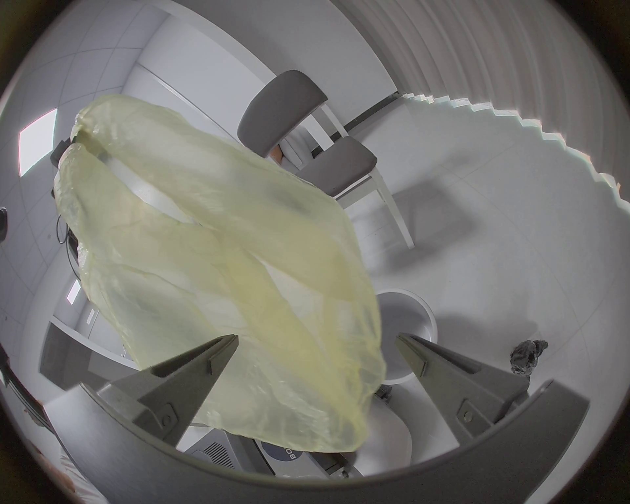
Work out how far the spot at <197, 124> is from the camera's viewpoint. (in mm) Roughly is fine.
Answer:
The spot at <197, 124> sits about 1599 mm away.
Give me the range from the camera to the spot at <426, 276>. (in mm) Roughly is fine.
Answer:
Approximately 565 mm.
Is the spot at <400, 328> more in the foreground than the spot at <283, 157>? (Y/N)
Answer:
Y.
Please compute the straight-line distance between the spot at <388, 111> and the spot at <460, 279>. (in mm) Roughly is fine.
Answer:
2037 mm
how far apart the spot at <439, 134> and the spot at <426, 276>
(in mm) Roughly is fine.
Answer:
Straight line: 1034 mm.
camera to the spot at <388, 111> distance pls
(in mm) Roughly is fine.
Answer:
Its depth is about 1520 mm.
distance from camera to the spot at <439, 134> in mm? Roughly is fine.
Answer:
I'd say 848 mm.
